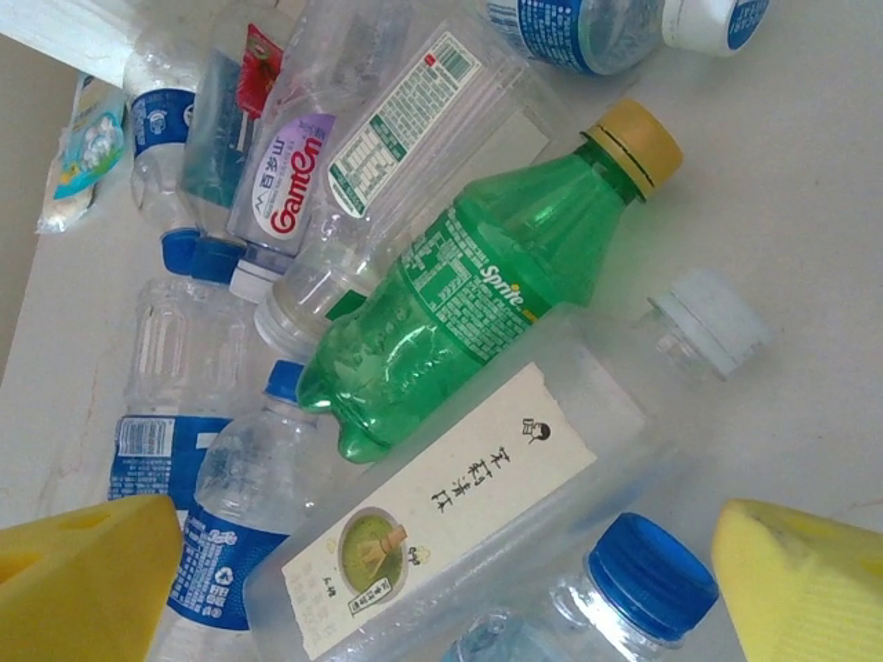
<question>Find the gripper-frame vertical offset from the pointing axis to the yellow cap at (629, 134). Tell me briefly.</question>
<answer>The gripper should go 5.1 cm up.</answer>
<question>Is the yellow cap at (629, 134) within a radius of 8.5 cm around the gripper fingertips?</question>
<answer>no</answer>
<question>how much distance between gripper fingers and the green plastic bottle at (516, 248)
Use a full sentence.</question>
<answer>The straight-line distance between the gripper tips and the green plastic bottle at (516, 248) is 10.0 cm.</answer>
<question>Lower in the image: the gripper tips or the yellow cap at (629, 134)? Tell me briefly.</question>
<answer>The gripper tips are lower in the image.</answer>
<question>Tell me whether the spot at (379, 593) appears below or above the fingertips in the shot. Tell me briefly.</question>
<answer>The spot at (379, 593) appears below the fingertips in the shot.</answer>
